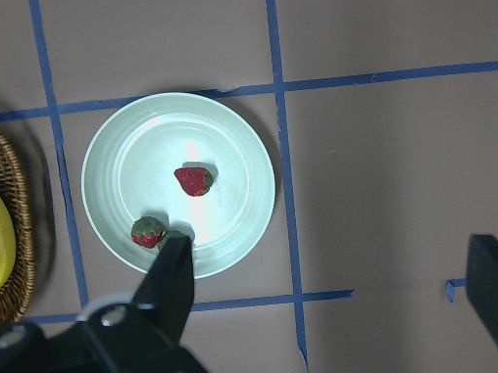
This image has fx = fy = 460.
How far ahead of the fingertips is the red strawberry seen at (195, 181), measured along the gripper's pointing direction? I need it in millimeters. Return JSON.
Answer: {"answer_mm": 289}
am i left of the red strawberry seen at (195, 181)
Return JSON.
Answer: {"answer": false}
